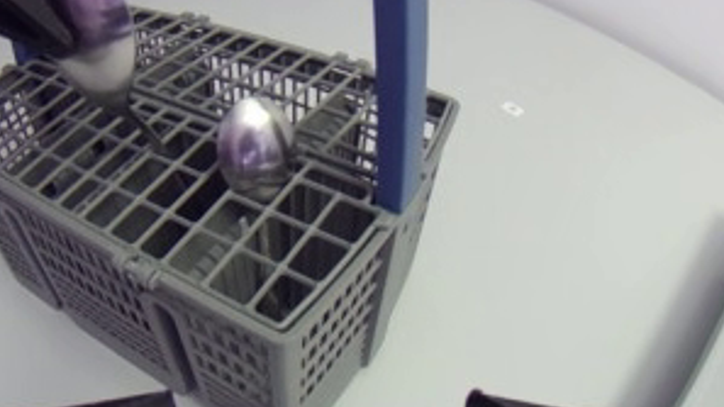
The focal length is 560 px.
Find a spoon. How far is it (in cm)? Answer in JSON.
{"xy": [254, 130], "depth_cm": 20.8}
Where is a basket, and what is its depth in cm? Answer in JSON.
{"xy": [184, 288], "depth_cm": 17.9}
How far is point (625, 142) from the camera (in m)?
0.43
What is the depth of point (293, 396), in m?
0.20
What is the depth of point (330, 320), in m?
0.20
